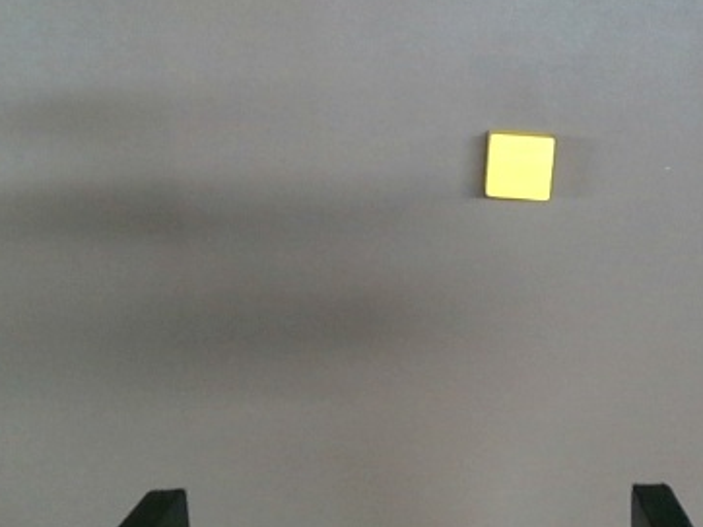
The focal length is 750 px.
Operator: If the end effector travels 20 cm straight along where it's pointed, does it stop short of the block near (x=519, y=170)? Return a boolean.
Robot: true
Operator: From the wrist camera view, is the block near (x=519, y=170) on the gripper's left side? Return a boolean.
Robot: false
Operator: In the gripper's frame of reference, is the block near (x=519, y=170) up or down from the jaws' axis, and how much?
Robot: 5.4 cm up
